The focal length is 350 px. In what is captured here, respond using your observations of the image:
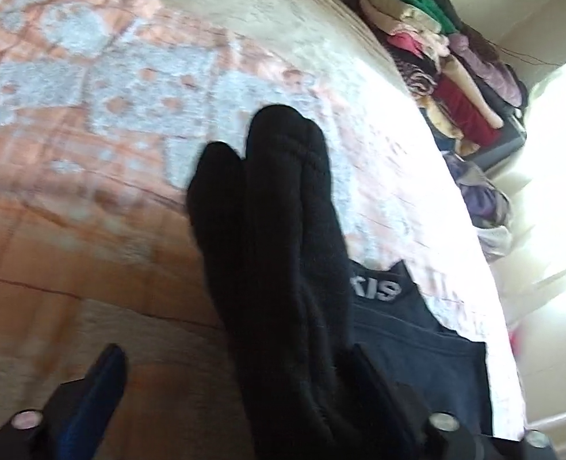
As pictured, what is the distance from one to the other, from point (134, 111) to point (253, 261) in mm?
174

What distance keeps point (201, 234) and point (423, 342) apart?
0.248 m

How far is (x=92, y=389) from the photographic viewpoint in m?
0.073

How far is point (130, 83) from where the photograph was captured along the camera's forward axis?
9.65 inches

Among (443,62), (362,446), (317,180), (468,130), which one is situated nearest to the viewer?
(362,446)

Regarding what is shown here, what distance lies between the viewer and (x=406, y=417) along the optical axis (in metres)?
0.078

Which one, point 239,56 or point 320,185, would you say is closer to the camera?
point 320,185

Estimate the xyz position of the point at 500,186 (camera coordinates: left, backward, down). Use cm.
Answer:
(-120.8, -169.3, -26.3)

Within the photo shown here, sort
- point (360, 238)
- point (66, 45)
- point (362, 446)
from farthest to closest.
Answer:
point (360, 238) > point (66, 45) > point (362, 446)

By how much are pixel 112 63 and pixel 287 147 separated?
0.199 meters

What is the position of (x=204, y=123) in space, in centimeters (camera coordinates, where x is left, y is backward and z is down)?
(6.2, -27.5, -8.7)

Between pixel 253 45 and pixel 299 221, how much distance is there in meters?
0.392

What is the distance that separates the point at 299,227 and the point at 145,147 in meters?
0.143

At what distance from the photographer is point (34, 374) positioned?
11.3 centimetres

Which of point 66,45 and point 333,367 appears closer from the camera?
point 333,367

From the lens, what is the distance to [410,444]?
0.069m

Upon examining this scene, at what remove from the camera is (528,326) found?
140.8 centimetres

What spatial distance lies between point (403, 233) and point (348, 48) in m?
0.634

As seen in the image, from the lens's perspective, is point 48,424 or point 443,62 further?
point 443,62

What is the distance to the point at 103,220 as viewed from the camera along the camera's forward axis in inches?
6.80

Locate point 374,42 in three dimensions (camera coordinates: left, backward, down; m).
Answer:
(-0.366, -1.189, -0.709)

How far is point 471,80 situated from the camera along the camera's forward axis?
1449mm

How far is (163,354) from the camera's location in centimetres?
16.0
